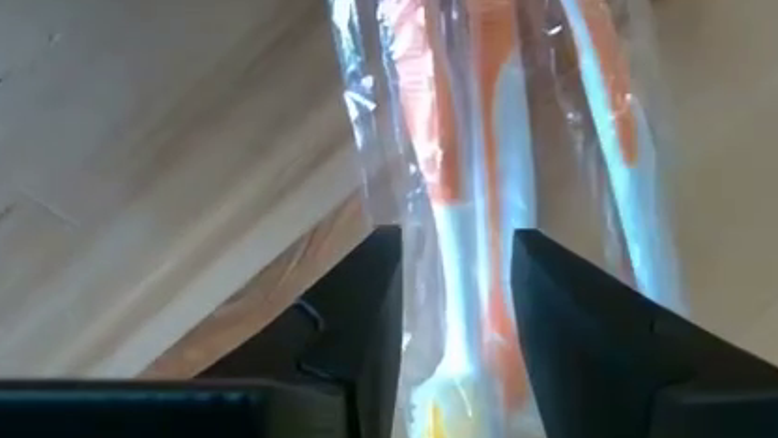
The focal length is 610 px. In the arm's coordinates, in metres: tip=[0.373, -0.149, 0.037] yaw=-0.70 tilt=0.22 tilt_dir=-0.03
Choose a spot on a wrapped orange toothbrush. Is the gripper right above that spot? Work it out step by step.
Wrapped orange toothbrush: pixel (440, 130)
Spot straight below the gripper: (437, 232)
Offset right in the picture ≈ 0.000 m
Offset up in the picture ≈ 0.020 m
Picture right, in the arm's axes = (cos(yaw), sin(yaw)) = (cos(-0.70), sin(-0.70)) = (0.765, -0.644)
Picture up, in the arm's axes = (-sin(yaw), cos(yaw)) = (0.644, 0.765)
Move = offset right × picture right + offset up × picture up = 0.000 × (0.765, -0.644) + 0.020 × (0.644, 0.765) = (0.013, 0.015) m
New position = tip + move = (0.373, -0.149) + (0.013, 0.015) = (0.386, -0.134) m
Distance to move = √(0.013² + 0.015²) = 0.01985 m
Lined up (within 0.02 m)? 0.01985 < 0.02, so yes
